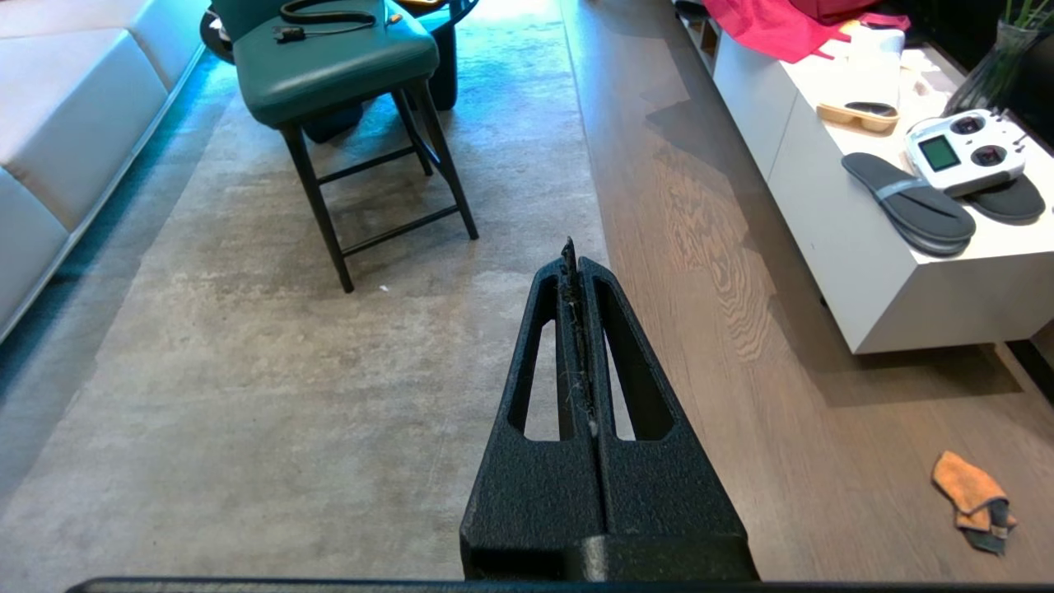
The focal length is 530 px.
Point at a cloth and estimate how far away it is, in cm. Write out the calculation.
Location: (986, 521)
Edges: (954, 518), (996, 483)
Span in the image = √((996 − 954)² + (518 − 483)²) = 55 px
Actual span ≈ 10.0 cm
Distance = focal length × actual span ÷ span in the image = 530 × 10.0 ÷ 55 = 96.4 cm
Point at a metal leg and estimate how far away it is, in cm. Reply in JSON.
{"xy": [294, 134], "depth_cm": 113.9}
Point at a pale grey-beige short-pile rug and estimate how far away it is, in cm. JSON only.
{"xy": [247, 410], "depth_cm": 130.3}
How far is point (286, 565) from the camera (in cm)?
106.5
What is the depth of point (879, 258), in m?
0.999
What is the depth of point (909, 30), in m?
1.356
